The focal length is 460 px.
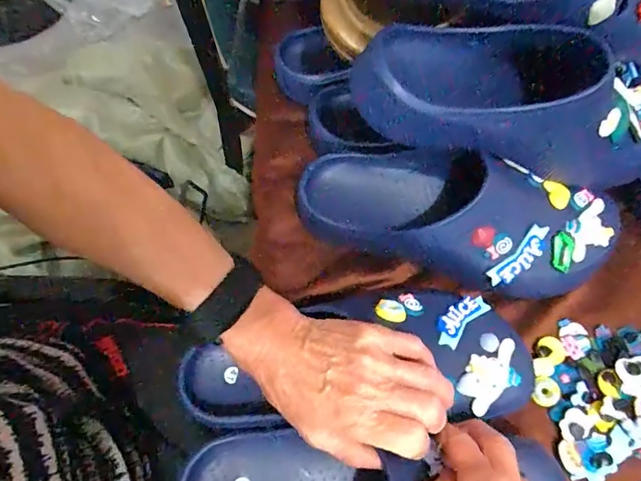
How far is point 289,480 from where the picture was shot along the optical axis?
352mm

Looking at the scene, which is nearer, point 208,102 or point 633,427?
point 633,427

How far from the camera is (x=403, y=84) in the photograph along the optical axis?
402 mm

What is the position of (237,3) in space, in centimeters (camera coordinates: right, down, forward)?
(-12.2, -35.0, 67.4)

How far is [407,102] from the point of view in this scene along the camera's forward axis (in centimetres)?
41.3

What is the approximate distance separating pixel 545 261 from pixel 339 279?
0.592 ft

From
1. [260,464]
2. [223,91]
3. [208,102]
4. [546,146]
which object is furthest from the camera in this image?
[208,102]

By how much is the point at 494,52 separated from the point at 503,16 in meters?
0.028

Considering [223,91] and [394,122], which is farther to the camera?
[223,91]

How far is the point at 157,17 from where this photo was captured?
4.583 feet

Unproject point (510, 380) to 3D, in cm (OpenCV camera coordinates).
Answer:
(14.6, 10.7, 35.0)

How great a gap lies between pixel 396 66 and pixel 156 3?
127.1 cm

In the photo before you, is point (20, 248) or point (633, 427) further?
point (20, 248)

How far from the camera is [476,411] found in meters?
0.341

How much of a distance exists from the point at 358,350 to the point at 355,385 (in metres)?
0.022

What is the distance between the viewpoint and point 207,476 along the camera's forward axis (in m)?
0.348

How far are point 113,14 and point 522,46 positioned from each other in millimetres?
1434

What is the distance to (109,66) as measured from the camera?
3.249 feet

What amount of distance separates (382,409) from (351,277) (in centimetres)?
16.5

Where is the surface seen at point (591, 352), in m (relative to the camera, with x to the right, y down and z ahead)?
(0.242, 0.101, 0.410)

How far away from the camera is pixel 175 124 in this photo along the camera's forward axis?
1.042 meters

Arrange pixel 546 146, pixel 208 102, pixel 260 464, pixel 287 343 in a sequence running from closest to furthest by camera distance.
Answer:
pixel 287 343
pixel 260 464
pixel 546 146
pixel 208 102

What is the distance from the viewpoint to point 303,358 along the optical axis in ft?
0.996
